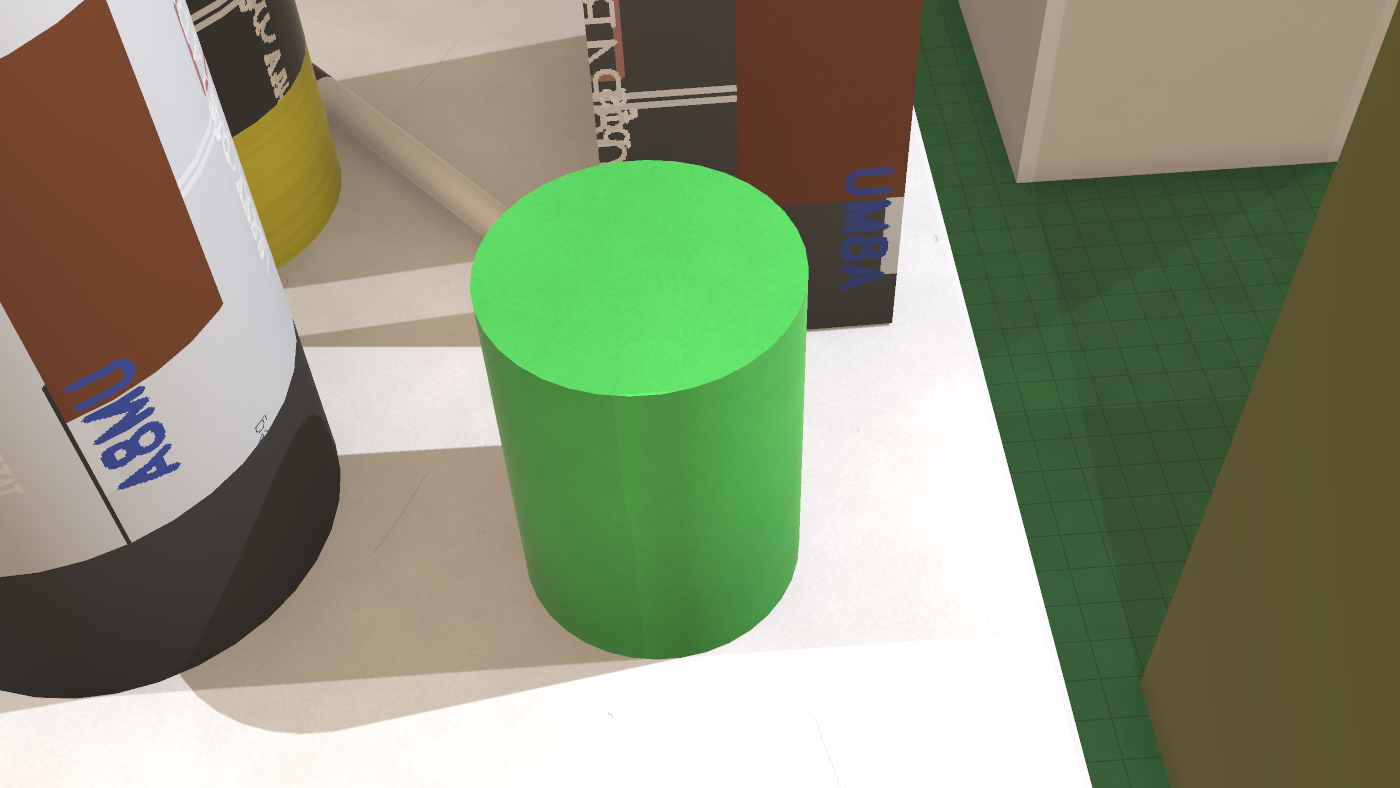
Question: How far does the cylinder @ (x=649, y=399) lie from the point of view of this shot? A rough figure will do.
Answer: 9in

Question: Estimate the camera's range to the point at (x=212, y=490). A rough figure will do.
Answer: 10in

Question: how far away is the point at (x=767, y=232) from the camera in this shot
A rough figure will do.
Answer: 10in

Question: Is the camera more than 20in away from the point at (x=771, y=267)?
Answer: no

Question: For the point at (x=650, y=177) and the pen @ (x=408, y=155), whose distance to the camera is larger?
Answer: the pen @ (x=408, y=155)

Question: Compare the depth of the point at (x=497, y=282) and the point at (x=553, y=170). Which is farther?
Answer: the point at (x=553, y=170)

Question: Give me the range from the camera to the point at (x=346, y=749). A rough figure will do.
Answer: 11in

